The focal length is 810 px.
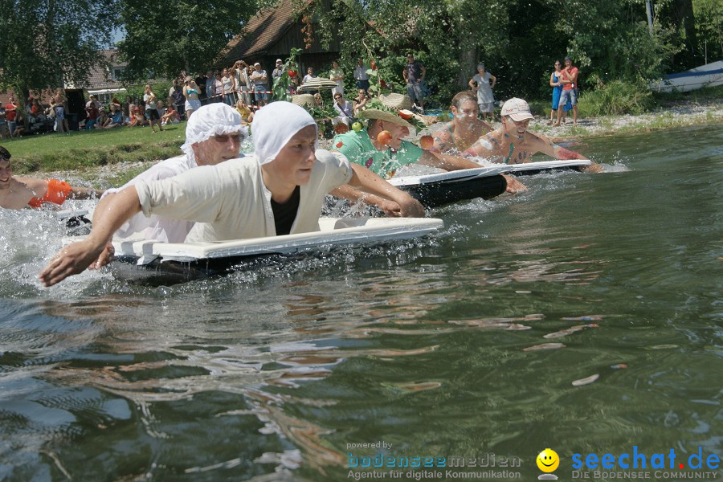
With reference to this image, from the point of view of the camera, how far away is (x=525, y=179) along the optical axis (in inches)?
370

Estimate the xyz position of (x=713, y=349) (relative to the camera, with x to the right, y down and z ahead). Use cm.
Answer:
(137, 42, 314)

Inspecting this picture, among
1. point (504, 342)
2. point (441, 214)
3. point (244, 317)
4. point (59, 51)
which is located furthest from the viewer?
point (59, 51)

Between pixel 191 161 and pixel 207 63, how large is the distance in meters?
32.0

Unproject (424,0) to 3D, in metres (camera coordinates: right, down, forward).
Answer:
(1.64, -6.24, 20.98)

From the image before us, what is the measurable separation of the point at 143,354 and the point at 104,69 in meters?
34.4

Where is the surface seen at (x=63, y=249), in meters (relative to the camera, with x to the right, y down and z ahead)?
(-1.51, 0.04, 4.09)

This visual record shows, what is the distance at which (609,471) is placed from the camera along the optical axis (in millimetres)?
2330

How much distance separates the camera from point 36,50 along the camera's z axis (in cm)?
3347

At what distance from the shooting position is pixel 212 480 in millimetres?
2326

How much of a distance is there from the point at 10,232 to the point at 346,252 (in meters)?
3.69

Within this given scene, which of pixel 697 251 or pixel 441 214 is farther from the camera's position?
pixel 441 214

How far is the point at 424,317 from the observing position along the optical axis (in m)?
3.87

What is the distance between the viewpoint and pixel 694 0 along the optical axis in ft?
97.0

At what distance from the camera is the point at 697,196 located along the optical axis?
7.37m

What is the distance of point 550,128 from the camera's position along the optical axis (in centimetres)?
1925

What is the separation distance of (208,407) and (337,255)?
8.15 ft

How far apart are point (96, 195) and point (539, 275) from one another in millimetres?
5252

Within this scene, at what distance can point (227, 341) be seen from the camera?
3680 millimetres

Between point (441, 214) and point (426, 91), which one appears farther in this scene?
point (426, 91)

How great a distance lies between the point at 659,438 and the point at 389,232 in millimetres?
3021

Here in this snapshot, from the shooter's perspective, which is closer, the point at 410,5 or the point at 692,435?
the point at 692,435

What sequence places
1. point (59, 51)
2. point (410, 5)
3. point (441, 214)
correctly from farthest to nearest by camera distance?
point (59, 51)
point (410, 5)
point (441, 214)
